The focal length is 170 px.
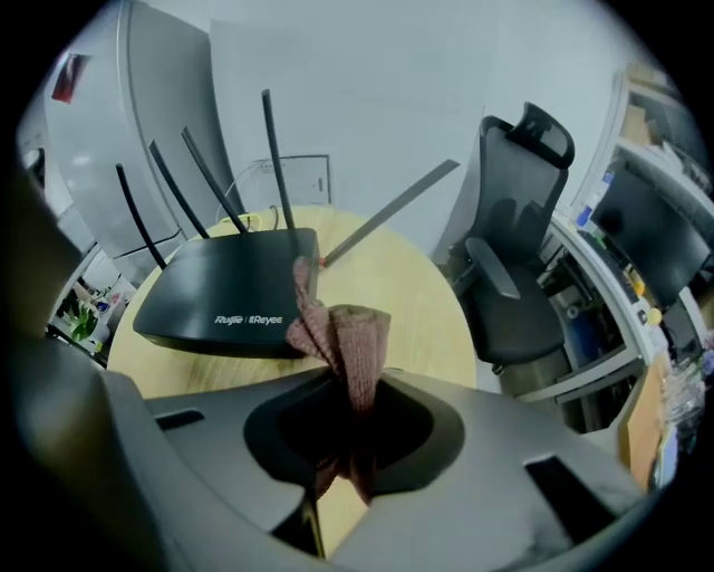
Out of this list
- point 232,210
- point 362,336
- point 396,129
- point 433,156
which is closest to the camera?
point 362,336

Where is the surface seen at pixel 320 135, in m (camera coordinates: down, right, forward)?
(-0.472, -0.120, 0.434)

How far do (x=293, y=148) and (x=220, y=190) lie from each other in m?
0.418

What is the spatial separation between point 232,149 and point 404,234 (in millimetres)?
783

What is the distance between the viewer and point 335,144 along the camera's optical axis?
458mm

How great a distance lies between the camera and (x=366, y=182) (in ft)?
1.832

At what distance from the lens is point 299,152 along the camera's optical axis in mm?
468

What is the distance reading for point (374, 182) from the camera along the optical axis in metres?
0.556

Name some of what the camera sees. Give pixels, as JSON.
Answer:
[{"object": "router", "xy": [229, 294]}, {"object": "cloth", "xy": [348, 332]}]

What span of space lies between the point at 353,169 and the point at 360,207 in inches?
5.94

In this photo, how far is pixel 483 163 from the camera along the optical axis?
0.422 metres

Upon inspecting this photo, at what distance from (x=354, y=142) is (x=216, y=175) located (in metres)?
0.669

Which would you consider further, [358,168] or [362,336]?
[358,168]

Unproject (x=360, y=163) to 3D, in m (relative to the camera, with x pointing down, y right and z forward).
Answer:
(-0.405, 0.010, 0.506)

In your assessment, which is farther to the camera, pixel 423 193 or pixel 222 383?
pixel 423 193

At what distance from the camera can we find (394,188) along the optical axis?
0.568 m

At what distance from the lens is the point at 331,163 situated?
0.506m

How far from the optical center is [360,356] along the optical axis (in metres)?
0.074
